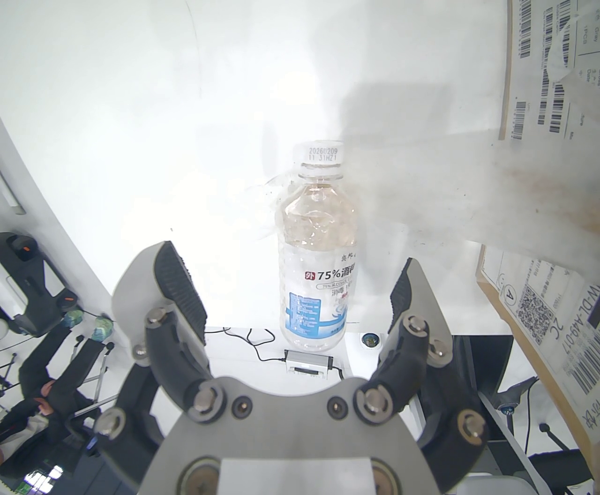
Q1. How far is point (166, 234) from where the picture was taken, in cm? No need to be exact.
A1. About 25 centimetres.

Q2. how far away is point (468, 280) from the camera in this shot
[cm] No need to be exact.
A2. Approximately 21 centimetres.

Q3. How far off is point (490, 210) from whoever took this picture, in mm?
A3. About 169 millimetres from the camera.

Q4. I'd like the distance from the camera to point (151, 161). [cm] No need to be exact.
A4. The camera is 21 centimetres from point (151, 161).

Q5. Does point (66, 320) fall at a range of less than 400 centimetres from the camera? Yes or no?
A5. Yes.

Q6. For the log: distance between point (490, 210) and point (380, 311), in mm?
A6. About 141 millimetres apart.

